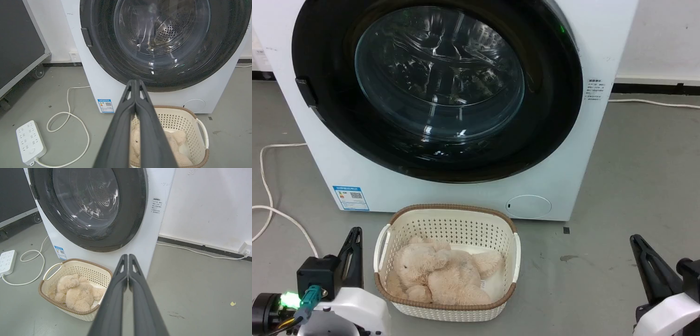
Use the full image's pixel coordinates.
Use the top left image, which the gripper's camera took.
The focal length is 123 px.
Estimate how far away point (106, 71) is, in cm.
47.1
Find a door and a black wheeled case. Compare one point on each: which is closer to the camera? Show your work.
Door: at (99, 51), depth ≈ 42.5 cm
Black wheeled case: at (6, 39), depth ≈ 72.5 cm
Compare the depths: 42.5 < 72.5
Closer: door
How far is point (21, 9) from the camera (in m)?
0.808
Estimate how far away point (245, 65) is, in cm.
101.0
